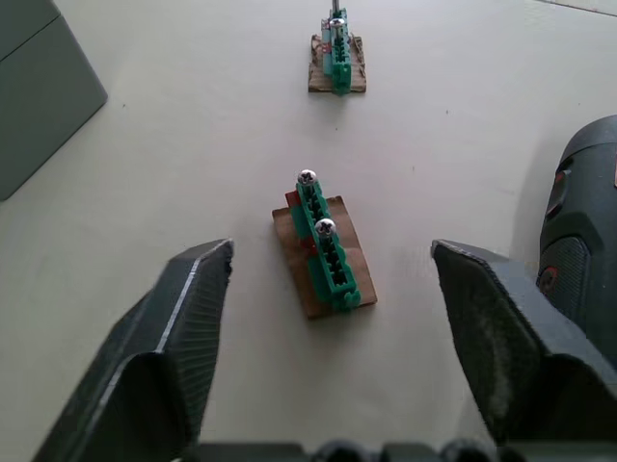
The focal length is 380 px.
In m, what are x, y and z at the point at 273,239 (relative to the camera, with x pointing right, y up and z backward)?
(-0.012, -0.004, -0.134)

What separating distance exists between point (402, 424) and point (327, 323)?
3.4cm

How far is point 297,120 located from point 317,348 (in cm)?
9.8

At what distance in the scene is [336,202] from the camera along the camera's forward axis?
13.8 centimetres

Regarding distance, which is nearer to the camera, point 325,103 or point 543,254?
point 543,254

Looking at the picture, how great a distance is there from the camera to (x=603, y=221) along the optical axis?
0.347 ft

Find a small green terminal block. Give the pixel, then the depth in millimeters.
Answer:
[327,246], 119 millimeters

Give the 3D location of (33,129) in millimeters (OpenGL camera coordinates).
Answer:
(-114, 41, -154)

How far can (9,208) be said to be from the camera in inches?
6.00

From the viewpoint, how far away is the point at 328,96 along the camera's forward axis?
0.170 metres

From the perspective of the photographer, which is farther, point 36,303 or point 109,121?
point 109,121

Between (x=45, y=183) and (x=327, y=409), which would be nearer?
(x=327, y=409)

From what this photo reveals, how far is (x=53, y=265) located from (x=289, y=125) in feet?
0.348

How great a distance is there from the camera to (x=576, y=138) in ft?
0.457

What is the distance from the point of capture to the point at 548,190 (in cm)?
13.7

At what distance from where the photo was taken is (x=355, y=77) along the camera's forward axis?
173 millimetres

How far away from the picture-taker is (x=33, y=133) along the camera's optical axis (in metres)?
0.154

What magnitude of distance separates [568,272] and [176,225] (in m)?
0.127
